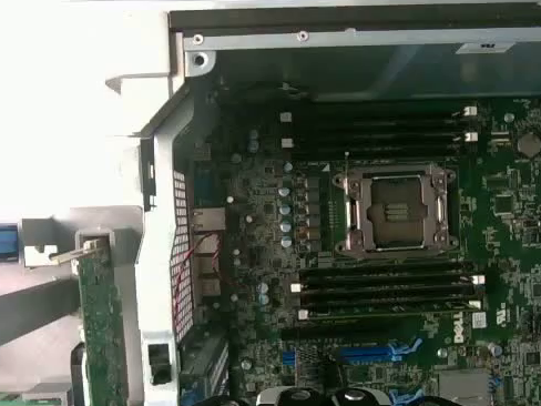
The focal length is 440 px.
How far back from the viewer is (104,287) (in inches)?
13.00

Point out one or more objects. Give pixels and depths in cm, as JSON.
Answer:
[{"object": "gpu", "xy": [102, 338], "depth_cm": 32.0}, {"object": "motherboard", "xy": [500, 235], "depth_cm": 35.2}, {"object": "CPU socket", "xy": [395, 212], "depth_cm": 35.3}]

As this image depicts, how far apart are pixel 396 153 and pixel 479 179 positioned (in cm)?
7.4

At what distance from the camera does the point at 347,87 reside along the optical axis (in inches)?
12.91

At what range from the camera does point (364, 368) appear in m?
0.35

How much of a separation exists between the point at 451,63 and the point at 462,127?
0.09 meters

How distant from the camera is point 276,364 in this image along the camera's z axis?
1.169 ft

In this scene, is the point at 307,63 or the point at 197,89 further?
the point at 307,63

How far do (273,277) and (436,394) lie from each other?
0.555 feet

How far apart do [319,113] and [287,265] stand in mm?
126

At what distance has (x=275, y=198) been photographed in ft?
1.18

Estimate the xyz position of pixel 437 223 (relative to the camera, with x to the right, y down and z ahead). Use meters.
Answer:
(0.137, 0.017, 0.351)

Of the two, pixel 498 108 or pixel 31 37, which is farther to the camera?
pixel 31 37

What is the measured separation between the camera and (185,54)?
0.705 feet

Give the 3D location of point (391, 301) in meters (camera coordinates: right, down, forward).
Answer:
(0.100, 0.081, 0.350)

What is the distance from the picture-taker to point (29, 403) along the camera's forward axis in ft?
1.16

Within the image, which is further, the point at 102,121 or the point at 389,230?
the point at 102,121

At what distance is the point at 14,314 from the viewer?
0.29m
